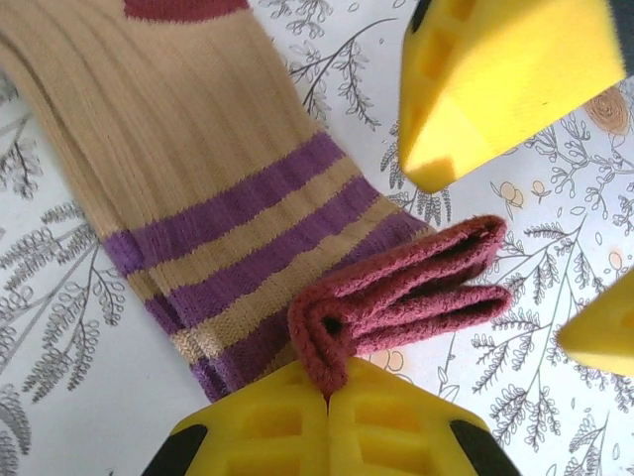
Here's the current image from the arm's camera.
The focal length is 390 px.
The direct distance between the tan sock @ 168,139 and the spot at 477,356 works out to 13.5 centimeters.
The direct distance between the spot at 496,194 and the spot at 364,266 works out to 11.3 centimeters.
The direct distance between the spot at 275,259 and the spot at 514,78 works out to 7.7 centimeters.
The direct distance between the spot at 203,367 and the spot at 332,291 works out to 4.5 centimeters.
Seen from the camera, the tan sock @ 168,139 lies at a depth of 12.2 centimeters.
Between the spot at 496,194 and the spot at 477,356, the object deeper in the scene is the spot at 496,194.
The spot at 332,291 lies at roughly 8.4 centimeters from the camera.
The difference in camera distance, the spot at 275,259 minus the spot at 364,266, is 2.9 centimeters.
